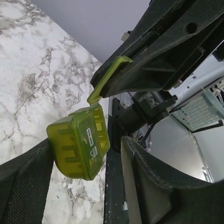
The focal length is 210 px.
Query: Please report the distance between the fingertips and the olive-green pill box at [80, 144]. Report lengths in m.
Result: 0.018
